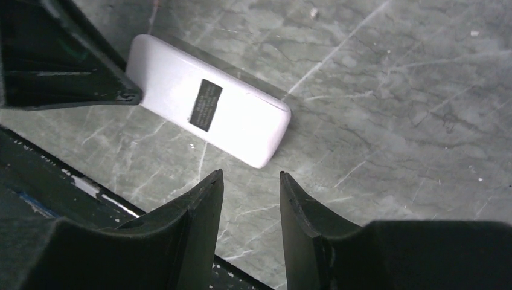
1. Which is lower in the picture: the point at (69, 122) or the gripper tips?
The gripper tips
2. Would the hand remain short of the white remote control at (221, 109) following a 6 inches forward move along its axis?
No
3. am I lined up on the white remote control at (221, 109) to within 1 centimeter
No
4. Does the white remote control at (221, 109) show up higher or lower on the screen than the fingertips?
Higher
